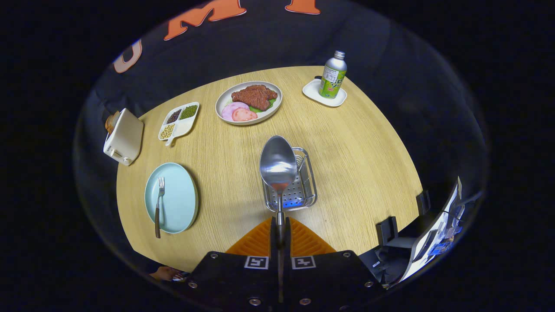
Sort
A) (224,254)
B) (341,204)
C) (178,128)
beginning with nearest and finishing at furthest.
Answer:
(224,254) → (341,204) → (178,128)

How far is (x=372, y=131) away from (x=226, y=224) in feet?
1.572

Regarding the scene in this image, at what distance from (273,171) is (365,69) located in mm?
881

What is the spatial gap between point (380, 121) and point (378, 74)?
1.713 feet

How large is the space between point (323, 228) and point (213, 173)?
288mm

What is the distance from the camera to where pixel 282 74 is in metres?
0.490

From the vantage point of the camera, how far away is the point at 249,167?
0.319 metres

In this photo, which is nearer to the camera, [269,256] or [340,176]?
[269,256]

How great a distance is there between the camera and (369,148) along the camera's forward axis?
0.329m

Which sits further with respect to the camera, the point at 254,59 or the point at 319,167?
the point at 254,59

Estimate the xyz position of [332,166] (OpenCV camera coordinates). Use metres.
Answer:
(0.120, 0.013, 0.315)

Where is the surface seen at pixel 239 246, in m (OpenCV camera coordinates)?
(-0.030, 0.071, 0.083)

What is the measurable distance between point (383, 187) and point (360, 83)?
29.85 inches

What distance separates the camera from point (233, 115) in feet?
1.193

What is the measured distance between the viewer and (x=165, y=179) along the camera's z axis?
0.300 metres

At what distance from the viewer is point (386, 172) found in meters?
0.302

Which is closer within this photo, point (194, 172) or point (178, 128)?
point (194, 172)

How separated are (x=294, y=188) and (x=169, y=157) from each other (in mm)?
385

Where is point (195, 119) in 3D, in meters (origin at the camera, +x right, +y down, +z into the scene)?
(-0.285, -0.160, 0.394)

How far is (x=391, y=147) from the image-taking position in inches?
12.97

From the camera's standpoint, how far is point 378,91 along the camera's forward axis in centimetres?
63.8

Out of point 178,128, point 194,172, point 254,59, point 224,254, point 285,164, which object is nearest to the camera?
point 224,254

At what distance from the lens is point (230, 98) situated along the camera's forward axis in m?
0.411
